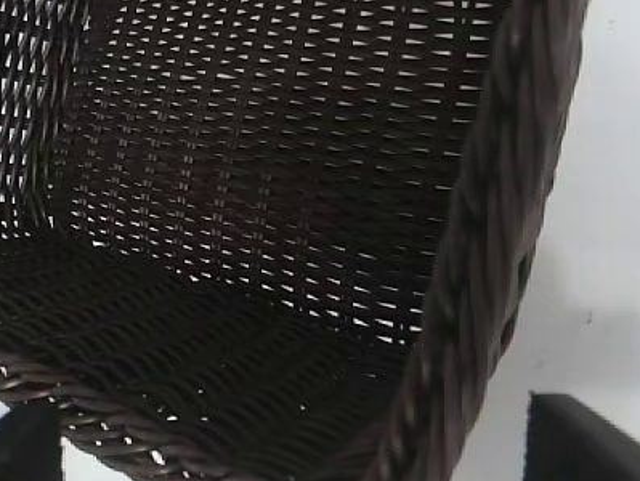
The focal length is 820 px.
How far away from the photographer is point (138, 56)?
41.8 centimetres

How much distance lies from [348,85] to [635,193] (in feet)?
0.416

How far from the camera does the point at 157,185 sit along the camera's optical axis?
393mm

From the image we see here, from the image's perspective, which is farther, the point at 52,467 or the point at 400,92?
the point at 400,92

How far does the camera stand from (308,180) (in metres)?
0.357

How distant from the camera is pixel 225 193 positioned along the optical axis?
1.225 ft

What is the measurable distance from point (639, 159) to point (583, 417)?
209 mm

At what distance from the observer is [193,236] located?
377 mm

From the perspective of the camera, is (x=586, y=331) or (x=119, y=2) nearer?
(x=586, y=331)

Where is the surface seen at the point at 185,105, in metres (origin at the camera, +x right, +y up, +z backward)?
(-0.065, 0.066, -0.397)

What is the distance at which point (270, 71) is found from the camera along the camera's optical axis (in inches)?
14.94

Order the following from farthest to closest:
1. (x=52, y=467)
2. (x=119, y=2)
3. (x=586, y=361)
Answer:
(x=119, y=2) → (x=586, y=361) → (x=52, y=467)

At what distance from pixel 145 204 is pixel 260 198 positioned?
0.213 feet

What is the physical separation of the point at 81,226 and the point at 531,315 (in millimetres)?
227

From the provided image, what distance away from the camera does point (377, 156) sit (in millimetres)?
346

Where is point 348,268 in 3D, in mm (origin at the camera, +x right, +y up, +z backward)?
(12, -12, -340)

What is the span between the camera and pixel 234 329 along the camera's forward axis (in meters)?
0.328

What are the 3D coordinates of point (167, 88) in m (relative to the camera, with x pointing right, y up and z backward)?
(-0.075, 0.075, -0.405)

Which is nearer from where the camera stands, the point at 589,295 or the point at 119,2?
the point at 589,295

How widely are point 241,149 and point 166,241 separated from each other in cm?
5.6

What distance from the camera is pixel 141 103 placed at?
0.410m

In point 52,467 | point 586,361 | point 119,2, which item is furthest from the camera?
point 119,2

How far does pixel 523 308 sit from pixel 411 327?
0.043 m
